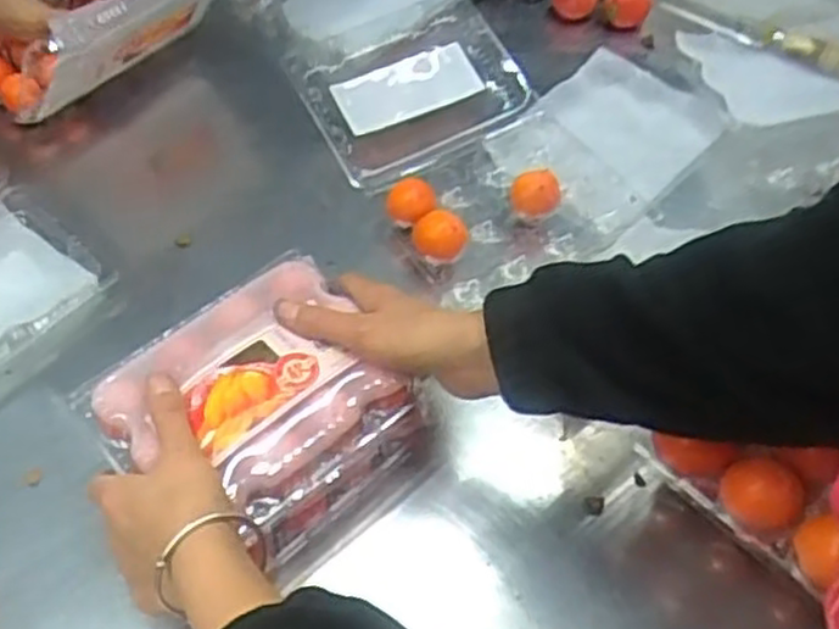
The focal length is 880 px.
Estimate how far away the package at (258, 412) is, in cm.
59.2
